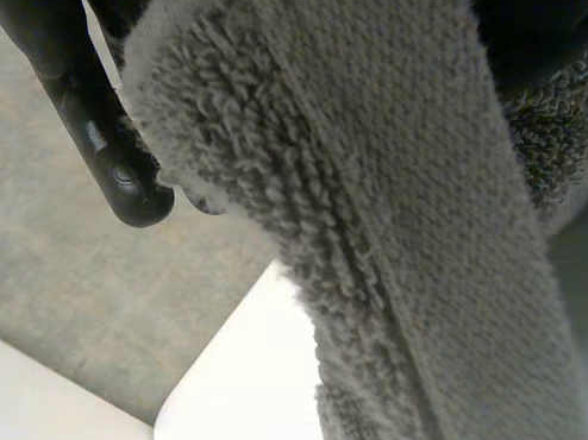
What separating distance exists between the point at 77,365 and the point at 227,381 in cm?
24.8

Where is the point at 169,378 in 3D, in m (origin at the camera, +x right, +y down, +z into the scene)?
(-0.191, 0.243, 0.703)

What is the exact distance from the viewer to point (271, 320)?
0.579 m

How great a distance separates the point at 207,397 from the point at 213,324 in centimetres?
14.1

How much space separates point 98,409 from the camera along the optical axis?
24.99 inches

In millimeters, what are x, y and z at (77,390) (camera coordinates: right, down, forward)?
(-307, 243, 644)

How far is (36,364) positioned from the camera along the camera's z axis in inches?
24.79

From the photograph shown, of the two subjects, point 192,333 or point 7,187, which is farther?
point 192,333

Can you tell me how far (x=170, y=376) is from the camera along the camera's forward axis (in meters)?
0.703

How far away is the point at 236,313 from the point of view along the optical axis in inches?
27.45

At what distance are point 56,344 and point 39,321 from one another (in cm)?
4.1

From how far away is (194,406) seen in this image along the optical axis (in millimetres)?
607

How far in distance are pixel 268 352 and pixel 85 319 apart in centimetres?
29.6

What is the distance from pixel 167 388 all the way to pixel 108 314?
0.484ft

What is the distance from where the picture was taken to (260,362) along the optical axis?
0.533 meters

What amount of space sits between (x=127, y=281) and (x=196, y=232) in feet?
0.399

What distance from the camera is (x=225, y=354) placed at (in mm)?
630

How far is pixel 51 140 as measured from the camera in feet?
1.986

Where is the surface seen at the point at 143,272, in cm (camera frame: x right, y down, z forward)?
(-21.9, 7.7, 66.8)

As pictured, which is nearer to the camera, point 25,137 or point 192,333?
point 25,137
